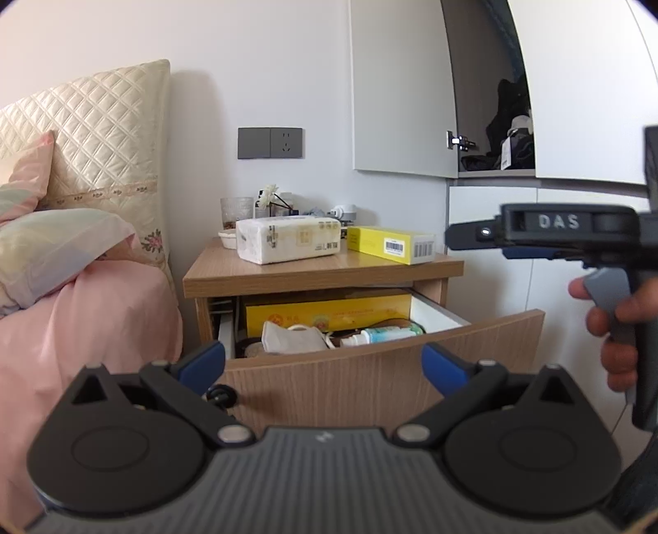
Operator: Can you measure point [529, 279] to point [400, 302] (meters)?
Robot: around 0.386 meters
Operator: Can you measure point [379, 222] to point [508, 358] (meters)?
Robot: around 0.639 meters
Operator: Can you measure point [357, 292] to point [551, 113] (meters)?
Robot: around 0.582 meters
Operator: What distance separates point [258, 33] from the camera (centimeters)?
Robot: around 64.3 centimeters
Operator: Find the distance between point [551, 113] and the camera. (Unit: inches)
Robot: around 18.0 inches
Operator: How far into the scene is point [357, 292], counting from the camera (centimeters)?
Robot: around 50.3 centimeters
